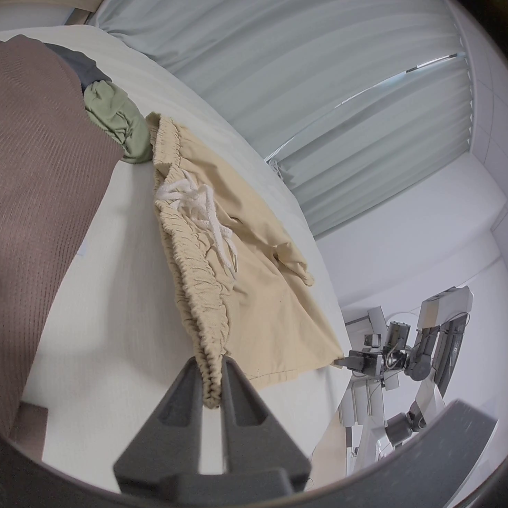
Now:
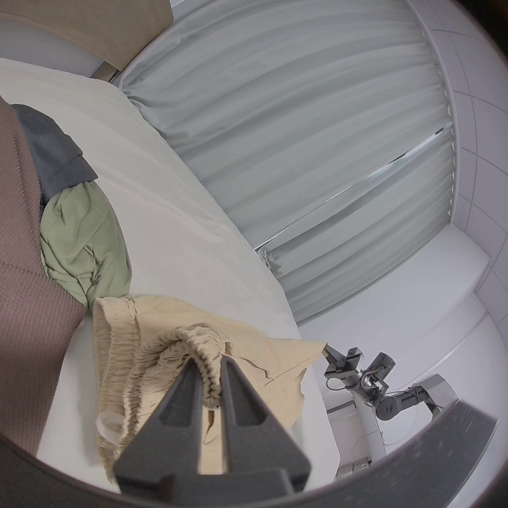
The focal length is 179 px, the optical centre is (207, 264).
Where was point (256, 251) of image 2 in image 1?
[267, 162]
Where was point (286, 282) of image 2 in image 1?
[300, 194]
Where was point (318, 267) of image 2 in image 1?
[332, 178]
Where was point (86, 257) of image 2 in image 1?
[120, 119]
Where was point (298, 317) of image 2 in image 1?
[313, 231]
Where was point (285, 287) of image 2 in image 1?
[299, 200]
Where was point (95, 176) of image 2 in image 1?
[109, 79]
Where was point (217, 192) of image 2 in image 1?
[219, 104]
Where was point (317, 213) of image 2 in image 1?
[327, 119]
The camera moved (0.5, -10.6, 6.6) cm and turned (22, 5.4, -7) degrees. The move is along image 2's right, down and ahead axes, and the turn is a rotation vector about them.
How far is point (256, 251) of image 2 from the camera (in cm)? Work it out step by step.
In image 1: (267, 162)
Lens distortion: too large to triangulate
Estimated depth ≈ 140.3 cm
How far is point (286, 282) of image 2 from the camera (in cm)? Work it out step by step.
In image 1: (300, 194)
Lens distortion: too large to triangulate
Estimated depth ≈ 165.3 cm
